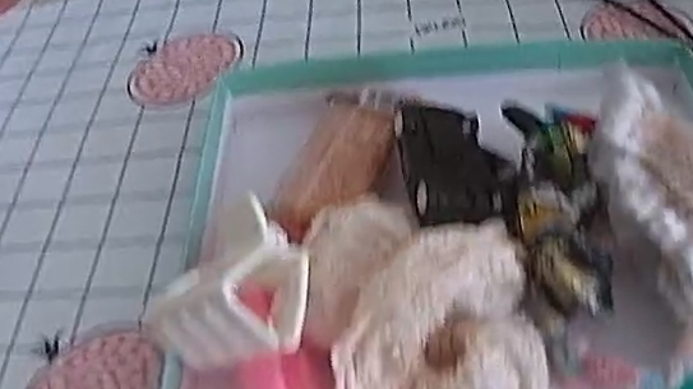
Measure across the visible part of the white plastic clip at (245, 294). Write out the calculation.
Physical size ≈ 5.4 cm
Opposite edges: (191, 367), (287, 240)
Size in the image = √((287 − 191)² + (367 − 240)²) = 159 px
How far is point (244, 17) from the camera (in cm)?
45.6
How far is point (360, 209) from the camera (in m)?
0.286
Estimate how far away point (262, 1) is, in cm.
46.5
